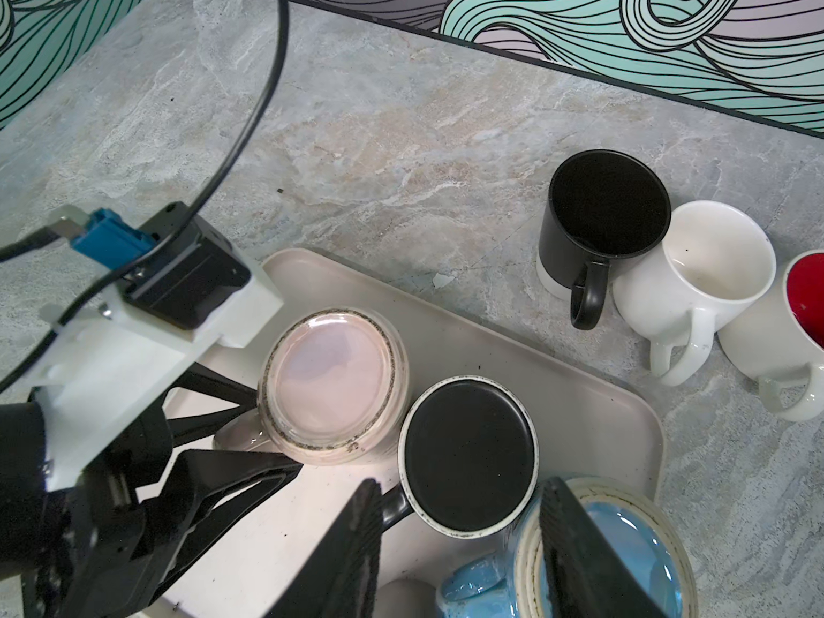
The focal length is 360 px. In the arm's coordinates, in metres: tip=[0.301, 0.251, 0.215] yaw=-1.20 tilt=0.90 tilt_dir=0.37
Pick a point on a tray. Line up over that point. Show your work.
Tray: pixel (597, 424)
Going straight down, the gripper lands at: (456, 487)
Gap right in the picture ≈ 0.118 m
Gap up in the picture ≈ 0.043 m
Picture right, in the arm's axes = (cos(yaw), sin(yaw)) = (cos(-1.20), sin(-1.20)) = (0.362, -0.932)
Picture up, in the arm's axes = (-sin(yaw), cos(yaw)) = (0.932, 0.362)
Move = gap right * picture right + gap up * picture up = 0.118 * (0.362, -0.932) + 0.043 * (0.932, 0.362) = (0.083, -0.094) m
Target = tip + move = (0.301, 0.251) + (0.083, -0.094) = (0.384, 0.157) m
Distance to move = sqrt(0.083^2 + (-0.094)^2) = 0.125 m
Already lined up (within 0.02 m)? 0.125 >= 0.02, so no
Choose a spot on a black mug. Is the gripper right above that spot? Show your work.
Black mug: pixel (607, 212)
Going straight down, the gripper lands at: (456, 487)
Gap right in the picture ≈ 0.132 m
Gap up in the picture ≈ 0.204 m
Picture right, in the arm's axes = (cos(yaw), sin(yaw)) = (cos(-1.20), sin(-1.20)) = (0.362, -0.932)
Picture up, in the arm's axes = (-sin(yaw), cos(yaw)) = (0.932, 0.362)
Move = gap right * picture right + gap up * picture up = 0.132 * (0.362, -0.932) + 0.204 * (0.932, 0.362) = (0.238, -0.049) m
Target = tip + move = (0.301, 0.251) + (0.238, -0.049) = (0.539, 0.202) m
Distance to move = sqrt(0.238^2 + (-0.049)^2) = 0.243 m
Lined up (within 0.02 m)? 0.243 >= 0.02, so no
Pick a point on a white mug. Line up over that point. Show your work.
White mug: pixel (725, 241)
Going straight down, the gripper lands at: (456, 487)
Gap right in the picture ≈ 0.220 m
Gap up in the picture ≈ 0.171 m
Picture right, in the arm's axes = (cos(yaw), sin(yaw)) = (cos(-1.20), sin(-1.20)) = (0.362, -0.932)
Picture up, in the arm's axes = (-sin(yaw), cos(yaw)) = (0.932, 0.362)
Move = gap right * picture right + gap up * picture up = 0.220 * (0.362, -0.932) + 0.171 * (0.932, 0.362) = (0.239, -0.143) m
Target = tip + move = (0.301, 0.251) + (0.239, -0.143) = (0.540, 0.108) m
Distance to move = sqrt(0.239^2 + (-0.143)^2) = 0.279 m
Already lined up (within 0.02 m)? 0.279 >= 0.02, so no
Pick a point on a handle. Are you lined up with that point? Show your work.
Handle: pixel (811, 402)
Going straight down, the gripper lands at: (456, 487)
Gap right in the picture ≈ 0.251 m
Gap up in the picture ≈ 0.052 m
Picture right, in the arm's axes = (cos(yaw), sin(yaw)) = (cos(-1.20), sin(-1.20)) = (0.362, -0.932)
Picture up, in the arm's axes = (-sin(yaw), cos(yaw)) = (0.932, 0.362)
Move = gap right * picture right + gap up * picture up = 0.251 * (0.362, -0.932) + 0.052 * (0.932, 0.362) = (0.139, -0.215) m
Target = tip + move = (0.301, 0.251) + (0.139, -0.215) = (0.440, 0.036) m
Distance to move = sqrt(0.139^2 + (-0.215)^2) = 0.256 m
Lined up (within 0.02 m)? 0.256 >= 0.02, so no
